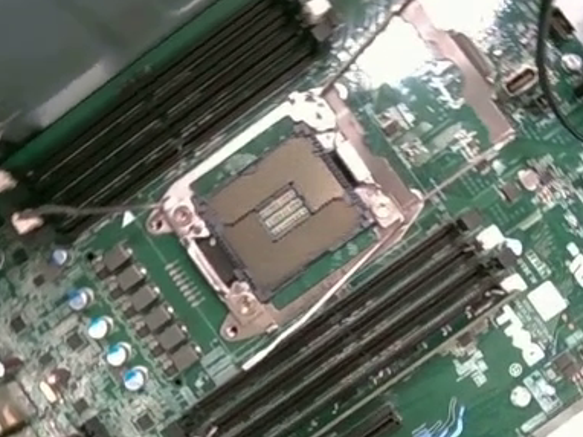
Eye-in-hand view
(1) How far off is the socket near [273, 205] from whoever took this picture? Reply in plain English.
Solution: Roughly 25.8cm.
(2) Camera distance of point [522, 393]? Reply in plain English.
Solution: Roughly 24.6cm from the viewpoint.
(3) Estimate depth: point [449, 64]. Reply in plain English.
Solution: Its depth is about 25.8cm.
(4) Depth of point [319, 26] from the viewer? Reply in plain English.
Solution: The depth is 24.4cm.
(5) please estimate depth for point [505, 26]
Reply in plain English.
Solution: The depth is 25.7cm.
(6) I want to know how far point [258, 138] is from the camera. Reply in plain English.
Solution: 26.1cm, roughly.
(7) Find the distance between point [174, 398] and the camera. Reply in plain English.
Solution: Maybe 25.7cm.
